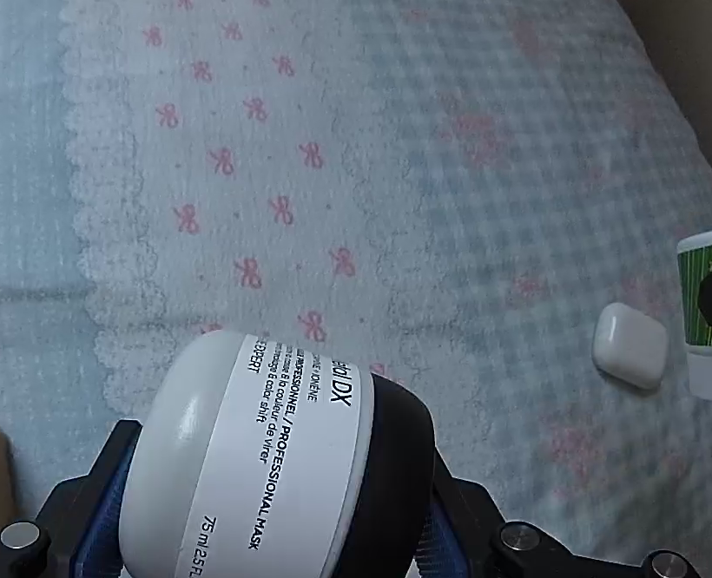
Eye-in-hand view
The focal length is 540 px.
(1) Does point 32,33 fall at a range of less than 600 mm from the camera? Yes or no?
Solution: Yes.
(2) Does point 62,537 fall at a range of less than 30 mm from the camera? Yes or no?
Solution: No.
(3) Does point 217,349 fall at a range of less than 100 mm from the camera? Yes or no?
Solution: Yes.
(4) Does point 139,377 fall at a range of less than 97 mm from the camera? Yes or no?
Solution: No.
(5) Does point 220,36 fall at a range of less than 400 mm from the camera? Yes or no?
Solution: Yes.
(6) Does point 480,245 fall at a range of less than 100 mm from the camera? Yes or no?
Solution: No.
